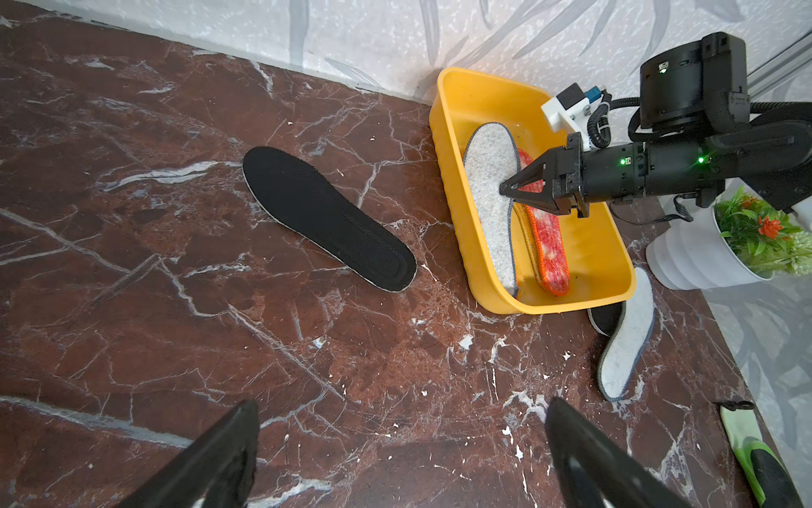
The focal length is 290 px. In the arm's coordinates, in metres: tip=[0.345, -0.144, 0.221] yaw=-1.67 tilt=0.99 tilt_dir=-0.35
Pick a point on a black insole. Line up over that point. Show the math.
Black insole: at (292, 189)
Where the gripper would land: (328, 409)
Error right in the image ≈ -0.069 m
Error up in the image ≈ 0.214 m
Image right, in the arm's axes = (cos(yaw), sin(yaw)) = (cos(-1.67), sin(-1.67)) = (-0.099, -0.995)
Image up, in the arm's axes = (-sin(yaw), cos(yaw)) = (0.995, -0.099)
Move = error right × image right + error up × image up = -0.069 × (-0.099, -0.995) + 0.214 × (0.995, -0.099) = (0.220, 0.047) m
New position = tip + move = (0.345, -0.144) + (0.220, 0.047) = (0.565, -0.097) m
Length of the move = √(0.220² + 0.047²) = 0.225 m
Lined up already (within 0.02 m)? 0.225 ≥ 0.02, so no
